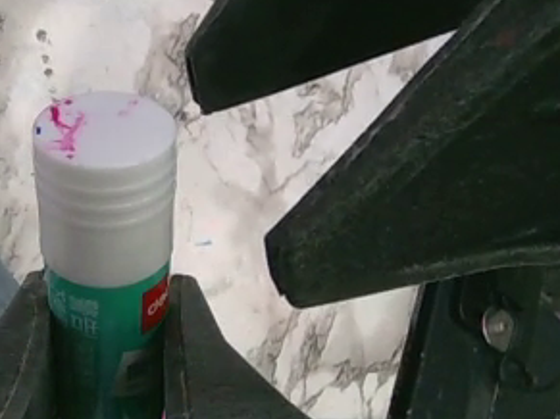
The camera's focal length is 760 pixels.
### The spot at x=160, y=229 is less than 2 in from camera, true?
no

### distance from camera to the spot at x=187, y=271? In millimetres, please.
383 mm, roughly.

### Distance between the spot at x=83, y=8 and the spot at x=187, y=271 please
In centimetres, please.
Roughly 14.8 cm.

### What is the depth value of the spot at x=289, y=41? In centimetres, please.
13.3 cm from the camera.

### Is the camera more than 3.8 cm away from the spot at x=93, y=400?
yes

